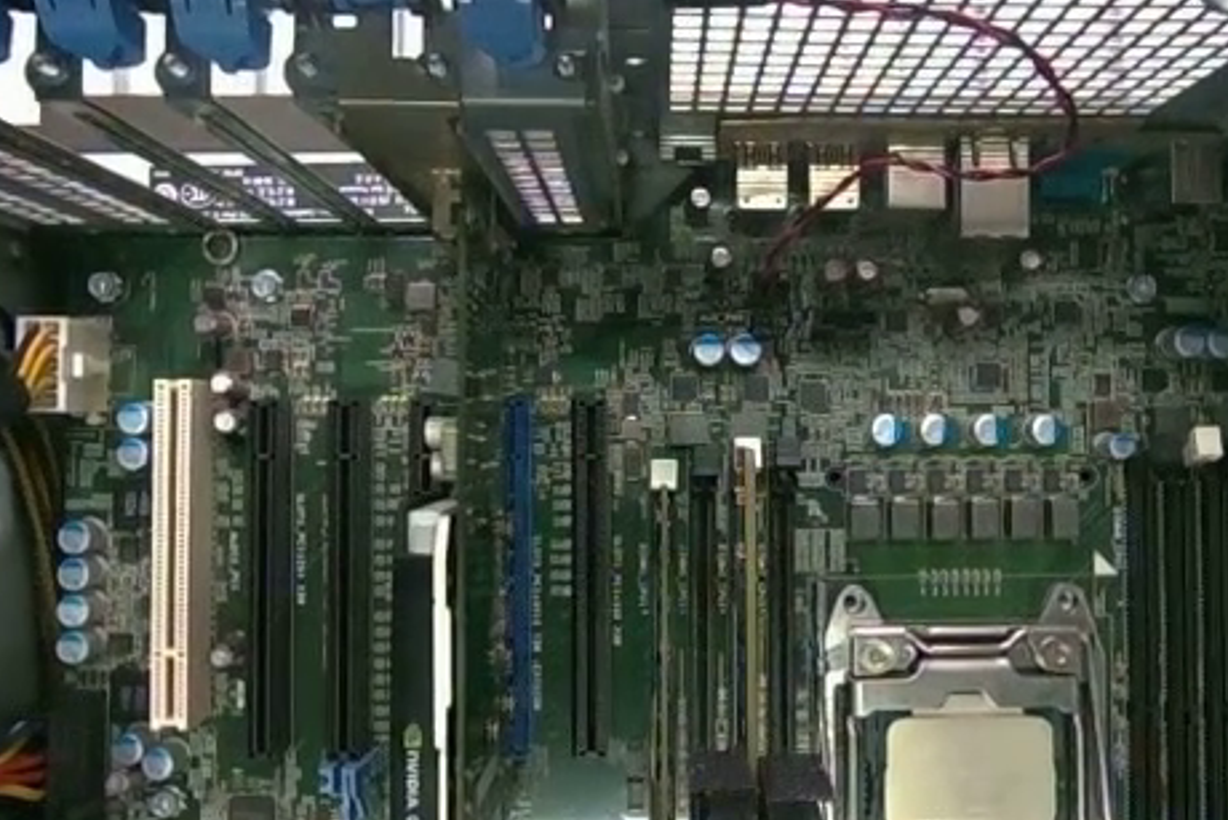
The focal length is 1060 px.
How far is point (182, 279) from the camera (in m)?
0.272
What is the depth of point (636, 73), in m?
0.214
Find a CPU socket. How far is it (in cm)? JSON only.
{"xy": [962, 767], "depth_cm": 26.5}
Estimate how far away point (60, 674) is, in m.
0.261
